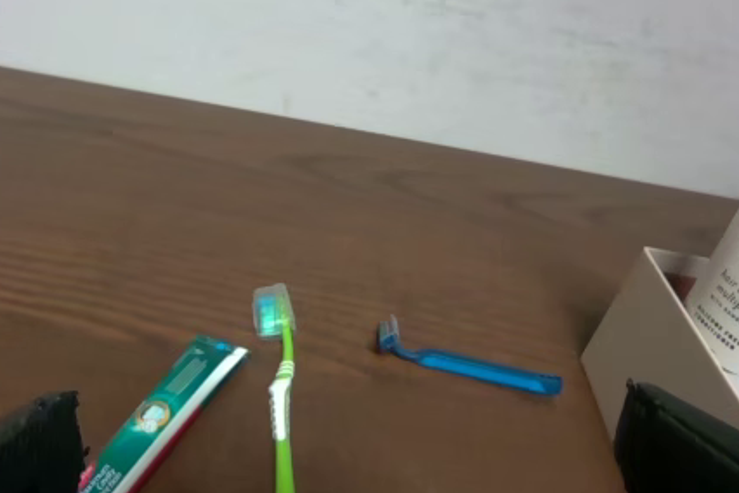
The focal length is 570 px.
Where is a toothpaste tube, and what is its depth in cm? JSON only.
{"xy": [113, 478], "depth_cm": 22.8}
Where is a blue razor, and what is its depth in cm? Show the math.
Location: (536, 382)
Endpoints: (379, 330), (557, 395)
Apparent size = √((557 - 379)² + (395 - 330)²) = 189 px
Real size ≈ 11.1 cm
Depth = focal length × real size / apparent size = 570 × 11.1 / 189 = 33.5 cm
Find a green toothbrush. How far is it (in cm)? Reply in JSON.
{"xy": [274, 322], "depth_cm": 33.1}
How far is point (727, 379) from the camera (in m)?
0.233
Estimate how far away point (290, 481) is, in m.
0.254
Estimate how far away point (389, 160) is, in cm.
56.9
